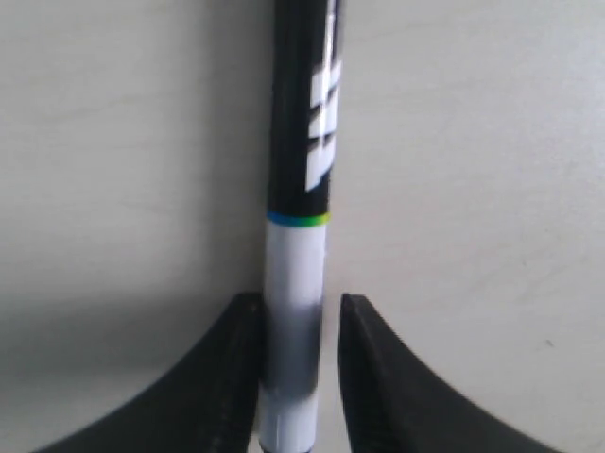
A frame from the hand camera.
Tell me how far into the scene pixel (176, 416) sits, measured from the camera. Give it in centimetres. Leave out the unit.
6.6
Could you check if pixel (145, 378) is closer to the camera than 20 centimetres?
yes
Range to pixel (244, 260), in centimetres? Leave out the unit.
11.6
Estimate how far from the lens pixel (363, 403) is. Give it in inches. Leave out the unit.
3.5
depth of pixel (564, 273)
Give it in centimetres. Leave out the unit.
13.5
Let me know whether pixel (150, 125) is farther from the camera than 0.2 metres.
no
